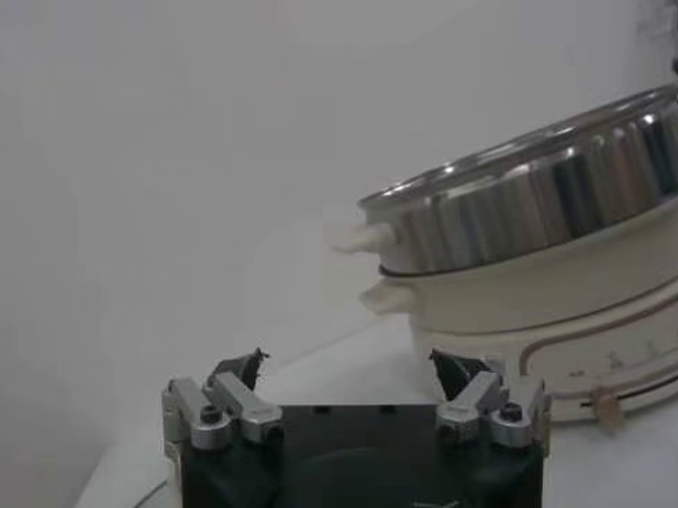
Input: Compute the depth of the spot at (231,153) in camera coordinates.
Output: about 67.8 cm
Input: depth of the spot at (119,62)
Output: about 62.4 cm
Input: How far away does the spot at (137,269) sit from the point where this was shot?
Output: about 64.3 cm
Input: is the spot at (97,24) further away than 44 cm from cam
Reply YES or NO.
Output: YES
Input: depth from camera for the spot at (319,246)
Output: about 72.6 cm
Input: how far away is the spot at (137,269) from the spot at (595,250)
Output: about 57.0 cm
